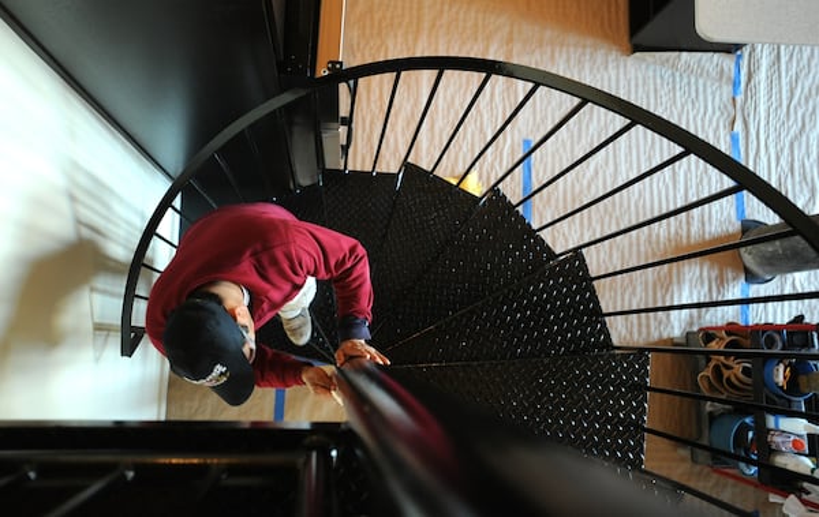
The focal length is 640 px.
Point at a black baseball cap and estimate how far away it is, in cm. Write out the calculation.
Pixel: (209, 349)
Edges: (178, 307), (246, 400)
Apparent span = √((246 − 178)² + (400 − 307)²) = 115 px
Actual span ≈ 23.4 cm
Depth = focal length × actual span ÷ apparent span = 640 × 23.4 ÷ 115 = 130.2 cm
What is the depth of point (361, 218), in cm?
219.0
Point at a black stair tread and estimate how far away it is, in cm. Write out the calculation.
Pixel: (556, 399)
Edges: (389, 368), (646, 415)
Apparent span = √((646 − 389)² + (415 − 368)²) = 261 px
Actual span ≈ 74.2 cm
Depth = focal length × actual span ÷ apparent span = 640 × 74.2 ÷ 261 = 181.9 cm
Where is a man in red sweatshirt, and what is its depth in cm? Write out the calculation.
Pixel: (253, 293)
Edges: (146, 323), (367, 274)
Apparent span = √((367 − 146)² + (323 − 274)²) = 226 px
Actual span ≈ 55.1 cm
Depth = focal length × actual span ÷ apparent span = 640 × 55.1 ÷ 226 = 156.0 cm
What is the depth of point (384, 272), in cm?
214.8
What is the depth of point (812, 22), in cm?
186.0
